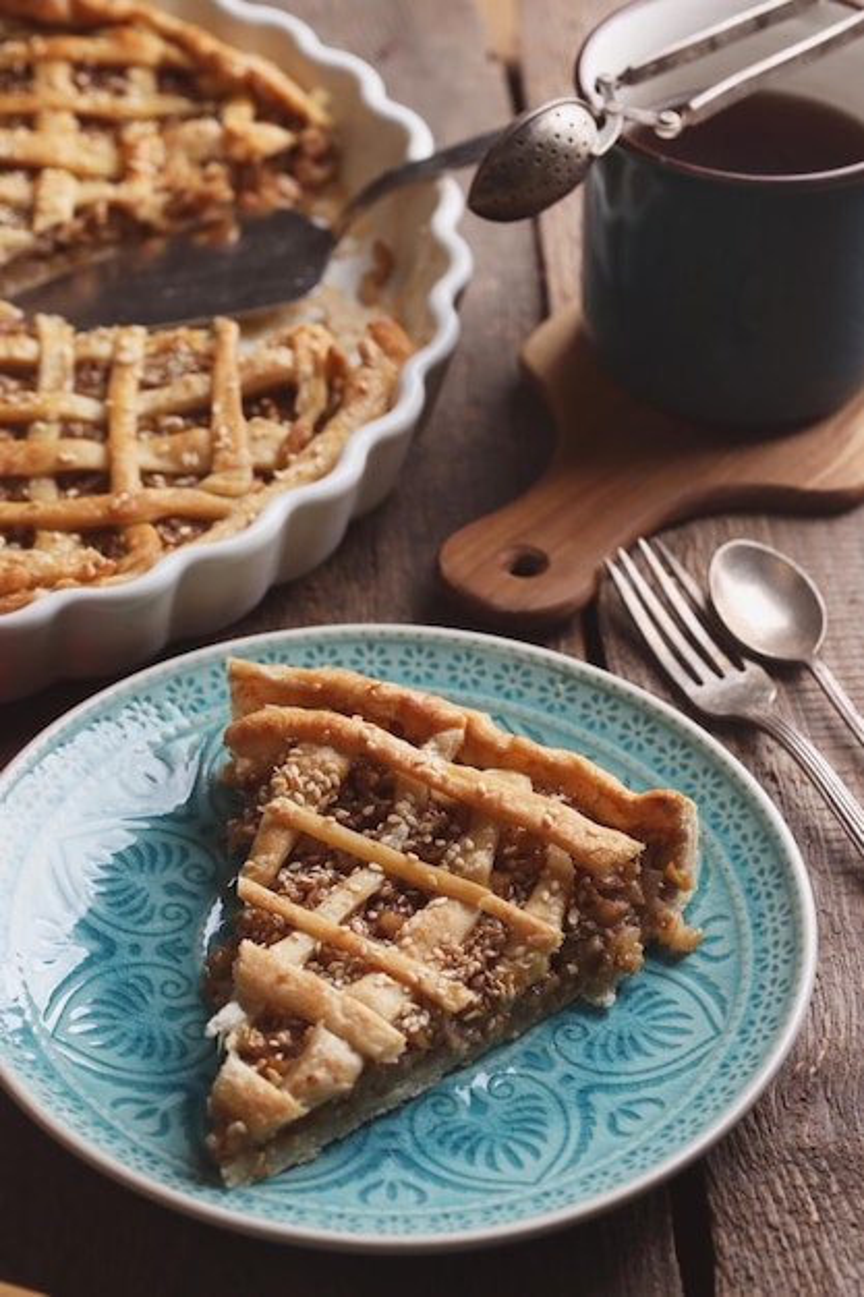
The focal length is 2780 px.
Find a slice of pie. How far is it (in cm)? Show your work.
Location: (413, 902)
Edge pixels: (210, 1101), (587, 761)
Span in pixels = sqrt((587 - 210)**2 + (1101 - 761)**2) = 508 px
True span ~ 11.8 cm
Depth = focal length * true span / span in pixels = 2780 * 11.8 / 508 = 64.6 cm
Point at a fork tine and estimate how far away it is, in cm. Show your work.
Location: (655, 622)
Edge pixels: (616, 556), (693, 684)
Span in pixels = sqrt((693 - 616)**2 + (684 - 556)**2) = 149 px
True span ~ 4.0 cm
Depth = focal length * true span / span in pixels = 2780 * 4.0 / 149 = 74.6 cm
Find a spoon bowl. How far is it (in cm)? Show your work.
Location: (767, 601)
Edge pixels: (717, 550), (815, 653)
Span in pixels = sqrt((815 - 717)**2 + (653 - 550)**2) = 142 px
True span ~ 3.9 cm
Depth = focal length * true span / span in pixels = 2780 * 3.9 / 142 = 76.4 cm
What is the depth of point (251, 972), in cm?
62.3
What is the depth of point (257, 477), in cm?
76.3
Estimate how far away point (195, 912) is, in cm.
66.2
